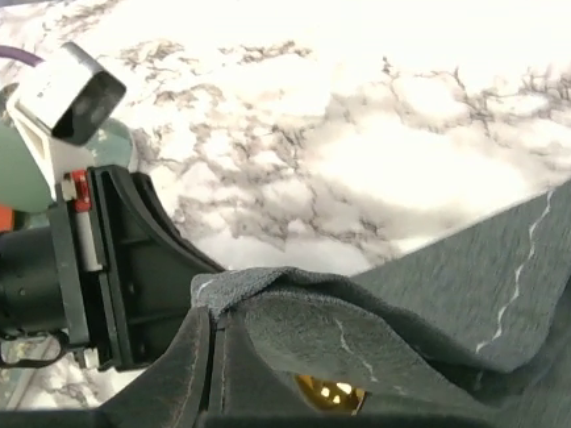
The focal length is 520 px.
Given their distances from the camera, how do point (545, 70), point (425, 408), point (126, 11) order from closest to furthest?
point (425, 408) → point (545, 70) → point (126, 11)

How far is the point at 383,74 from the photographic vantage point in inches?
14.70

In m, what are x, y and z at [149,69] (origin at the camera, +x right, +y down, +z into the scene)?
(-0.135, -0.143, 0.511)

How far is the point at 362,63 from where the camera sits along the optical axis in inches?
15.18

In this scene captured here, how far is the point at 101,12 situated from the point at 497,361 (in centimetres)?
55.2

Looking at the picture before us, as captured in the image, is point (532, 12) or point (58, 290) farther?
point (532, 12)

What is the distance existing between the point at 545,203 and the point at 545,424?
0.113m

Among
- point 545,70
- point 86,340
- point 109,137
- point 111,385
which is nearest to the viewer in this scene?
point 86,340

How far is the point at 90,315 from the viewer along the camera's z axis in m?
0.232

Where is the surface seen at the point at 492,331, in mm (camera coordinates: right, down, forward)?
(107, 61, 272)

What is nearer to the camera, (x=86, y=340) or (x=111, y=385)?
(x=86, y=340)

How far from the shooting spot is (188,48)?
1.610 feet

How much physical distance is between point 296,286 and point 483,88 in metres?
0.232

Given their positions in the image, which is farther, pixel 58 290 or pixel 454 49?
pixel 454 49

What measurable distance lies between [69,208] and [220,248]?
0.543 feet

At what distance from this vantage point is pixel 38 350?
0.442 m

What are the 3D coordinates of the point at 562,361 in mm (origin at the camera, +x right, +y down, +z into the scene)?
(135, 73, 260)

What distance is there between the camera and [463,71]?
1.130 ft

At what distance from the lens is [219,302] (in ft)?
0.470

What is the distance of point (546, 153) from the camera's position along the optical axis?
0.990ft

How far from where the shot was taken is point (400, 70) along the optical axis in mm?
368

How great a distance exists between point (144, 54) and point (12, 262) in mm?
336

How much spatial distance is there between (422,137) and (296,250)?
0.109 metres
